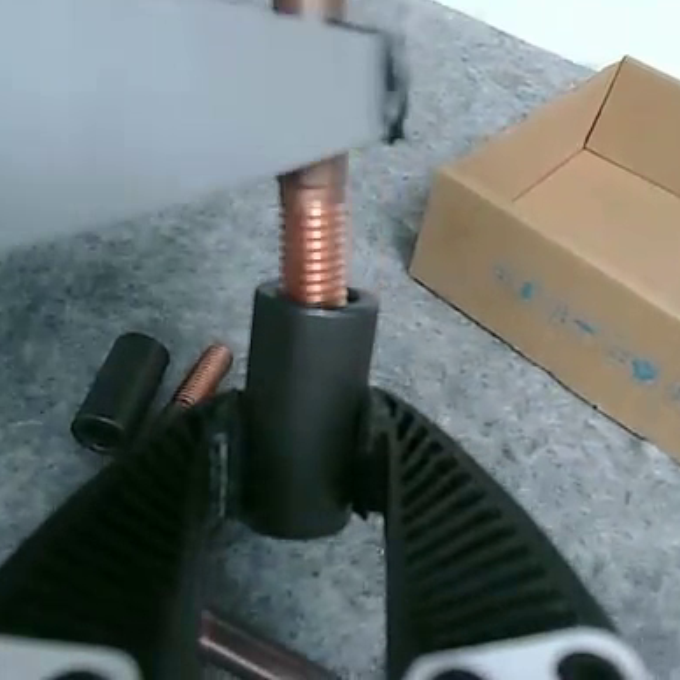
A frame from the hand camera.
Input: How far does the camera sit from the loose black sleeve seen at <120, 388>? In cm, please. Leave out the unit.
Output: 22.9
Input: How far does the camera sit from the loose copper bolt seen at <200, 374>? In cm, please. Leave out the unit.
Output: 24.6
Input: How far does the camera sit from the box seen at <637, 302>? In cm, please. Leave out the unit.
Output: 24.0
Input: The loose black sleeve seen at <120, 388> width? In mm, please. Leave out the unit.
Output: 18
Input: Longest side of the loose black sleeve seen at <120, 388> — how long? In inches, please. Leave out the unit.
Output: 1.5
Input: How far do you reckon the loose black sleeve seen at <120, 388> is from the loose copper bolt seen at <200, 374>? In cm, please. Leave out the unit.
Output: 2.7
